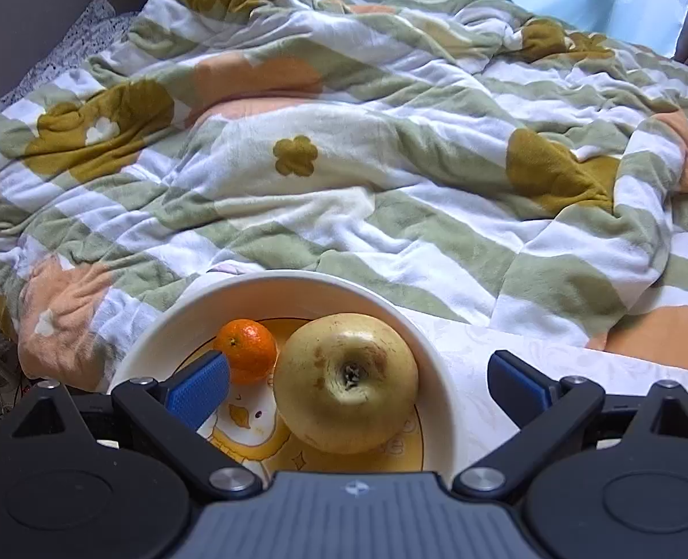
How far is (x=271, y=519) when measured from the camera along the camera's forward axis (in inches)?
1.99

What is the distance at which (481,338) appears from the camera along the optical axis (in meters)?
0.266

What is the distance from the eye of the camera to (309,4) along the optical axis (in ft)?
2.285

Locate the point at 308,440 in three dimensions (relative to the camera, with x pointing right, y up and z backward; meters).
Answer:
(-0.017, -0.077, -0.192)

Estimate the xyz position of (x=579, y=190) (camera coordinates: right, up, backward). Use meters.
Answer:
(0.313, 0.115, -0.497)

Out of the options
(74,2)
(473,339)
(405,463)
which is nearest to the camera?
(405,463)

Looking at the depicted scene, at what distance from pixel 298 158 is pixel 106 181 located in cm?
36.4

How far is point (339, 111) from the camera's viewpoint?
0.598 metres

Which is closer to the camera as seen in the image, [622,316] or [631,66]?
[622,316]

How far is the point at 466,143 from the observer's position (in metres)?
0.551

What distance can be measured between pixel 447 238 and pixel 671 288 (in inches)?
12.47

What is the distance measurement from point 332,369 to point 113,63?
0.889 meters

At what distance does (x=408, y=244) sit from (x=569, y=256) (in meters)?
0.194

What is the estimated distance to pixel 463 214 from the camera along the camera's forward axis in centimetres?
54.1

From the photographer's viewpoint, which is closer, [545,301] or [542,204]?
[545,301]

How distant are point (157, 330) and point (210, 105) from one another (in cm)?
58.3

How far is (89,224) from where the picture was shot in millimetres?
604

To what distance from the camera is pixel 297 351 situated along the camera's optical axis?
0.630 ft

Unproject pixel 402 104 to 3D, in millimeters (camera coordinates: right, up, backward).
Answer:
(93, 281, -644)

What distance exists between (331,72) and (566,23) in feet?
2.231

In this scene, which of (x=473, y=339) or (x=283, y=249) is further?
(x=283, y=249)

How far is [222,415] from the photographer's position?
0.235 metres

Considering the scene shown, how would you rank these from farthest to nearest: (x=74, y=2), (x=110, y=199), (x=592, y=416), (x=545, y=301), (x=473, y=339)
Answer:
(x=74, y=2), (x=110, y=199), (x=545, y=301), (x=473, y=339), (x=592, y=416)
